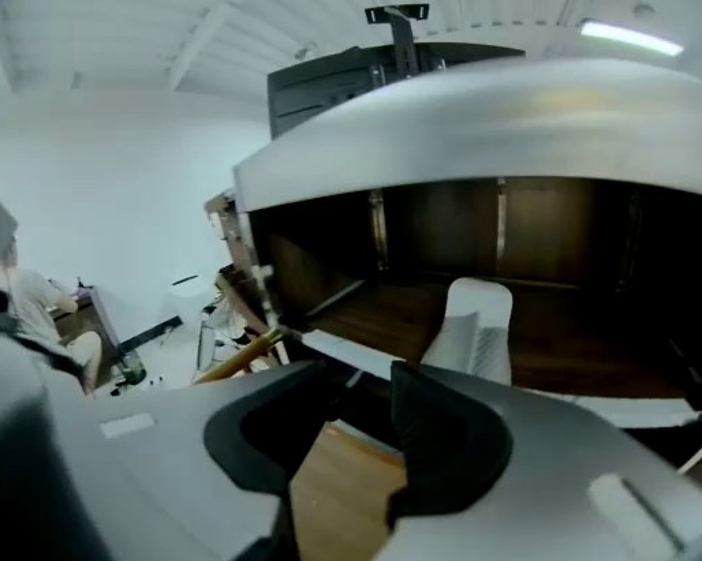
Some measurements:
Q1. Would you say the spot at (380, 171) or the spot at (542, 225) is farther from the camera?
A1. spot at (542, 225)

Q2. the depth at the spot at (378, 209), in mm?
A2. 619

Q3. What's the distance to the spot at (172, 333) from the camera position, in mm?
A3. 1750

